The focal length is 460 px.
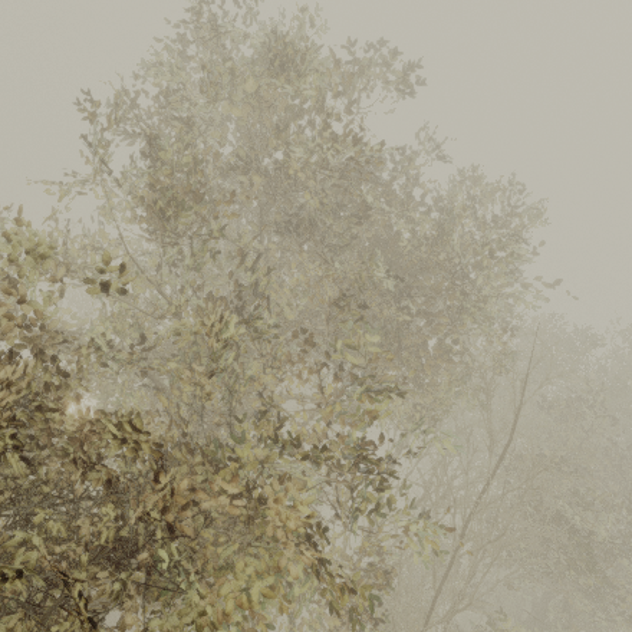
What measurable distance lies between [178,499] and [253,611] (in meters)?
1.91

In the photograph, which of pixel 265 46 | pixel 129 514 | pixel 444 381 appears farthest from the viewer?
pixel 444 381

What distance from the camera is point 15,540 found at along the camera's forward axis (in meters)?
3.12

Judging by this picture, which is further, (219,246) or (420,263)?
(219,246)

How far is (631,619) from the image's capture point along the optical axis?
1117cm

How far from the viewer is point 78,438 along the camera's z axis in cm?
405

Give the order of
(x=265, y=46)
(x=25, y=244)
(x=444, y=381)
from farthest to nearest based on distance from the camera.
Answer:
(x=444, y=381) > (x=265, y=46) > (x=25, y=244)

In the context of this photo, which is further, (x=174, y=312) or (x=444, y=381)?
(x=444, y=381)

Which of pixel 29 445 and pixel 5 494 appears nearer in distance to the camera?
pixel 5 494

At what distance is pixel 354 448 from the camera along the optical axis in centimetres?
395

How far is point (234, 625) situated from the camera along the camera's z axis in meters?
4.27

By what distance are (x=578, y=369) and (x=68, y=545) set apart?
58.2ft

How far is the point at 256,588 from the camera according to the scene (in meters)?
3.12

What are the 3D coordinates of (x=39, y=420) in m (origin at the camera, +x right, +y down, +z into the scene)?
(-2.42, 0.91, 3.87)

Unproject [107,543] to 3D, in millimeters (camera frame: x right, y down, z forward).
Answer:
(-1811, 1970, 3834)

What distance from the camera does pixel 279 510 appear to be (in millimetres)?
3655

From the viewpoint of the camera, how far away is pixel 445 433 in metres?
4.24

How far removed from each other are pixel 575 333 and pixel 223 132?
14.3 m

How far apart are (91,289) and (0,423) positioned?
1.13 metres

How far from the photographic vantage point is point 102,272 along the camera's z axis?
338cm

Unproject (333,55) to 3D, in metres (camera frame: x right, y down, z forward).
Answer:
(0.22, -3.45, 6.20)

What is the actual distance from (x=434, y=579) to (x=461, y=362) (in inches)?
160

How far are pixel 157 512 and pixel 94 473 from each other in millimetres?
636
